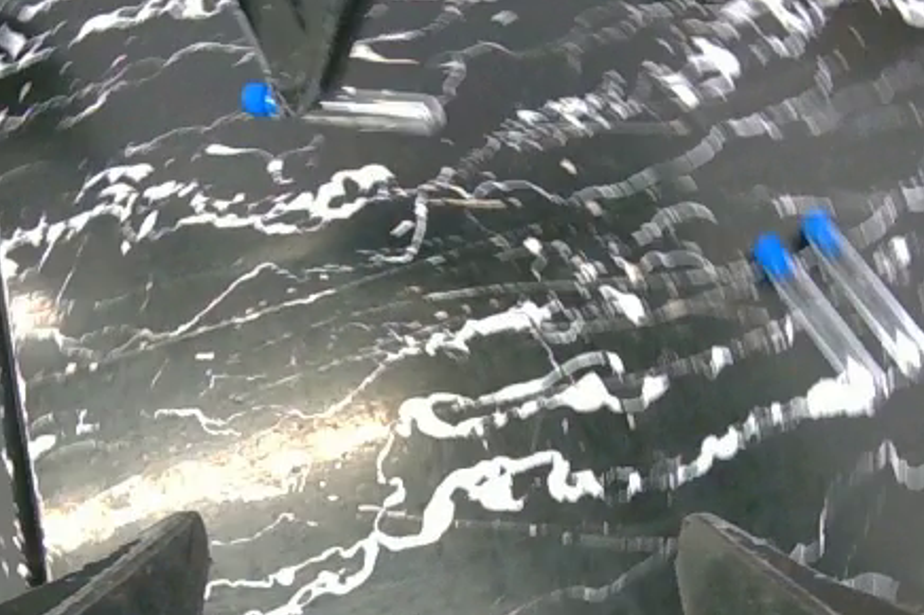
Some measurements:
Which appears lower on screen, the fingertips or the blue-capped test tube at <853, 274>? The fingertips
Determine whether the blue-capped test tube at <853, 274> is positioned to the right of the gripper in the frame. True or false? True
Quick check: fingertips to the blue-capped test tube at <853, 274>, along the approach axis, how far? 22.0 centimeters
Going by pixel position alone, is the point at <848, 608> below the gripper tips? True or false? True
